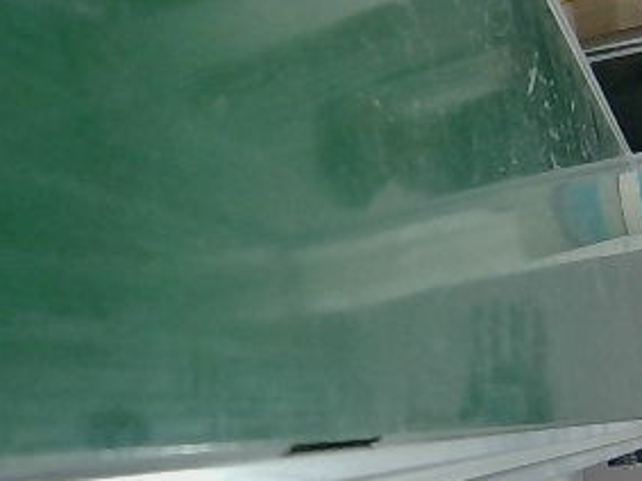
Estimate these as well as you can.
In camera coordinates, pixel (234, 302) has a depth of 15.9 centimeters.
Pixel (39, 44) and pixel (243, 60) differ in depth, and the closer of them is pixel (39, 44).
The estimated distance from pixel (282, 171) to pixel (169, 343) is 5.5 centimeters.
Pixel (457, 468) has a depth from the camera of 26.2 centimeters.
